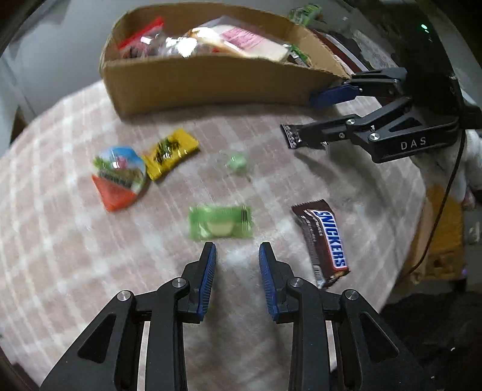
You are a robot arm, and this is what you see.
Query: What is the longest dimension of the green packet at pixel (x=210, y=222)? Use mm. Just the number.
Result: 43
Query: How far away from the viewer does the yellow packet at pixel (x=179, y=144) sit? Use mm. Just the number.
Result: 129
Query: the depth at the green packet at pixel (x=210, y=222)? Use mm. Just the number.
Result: 121
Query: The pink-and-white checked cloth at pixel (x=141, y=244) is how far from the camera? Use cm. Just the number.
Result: 10.9
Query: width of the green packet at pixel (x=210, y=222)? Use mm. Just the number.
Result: 20
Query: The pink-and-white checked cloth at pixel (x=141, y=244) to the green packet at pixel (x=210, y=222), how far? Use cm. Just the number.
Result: 5.0
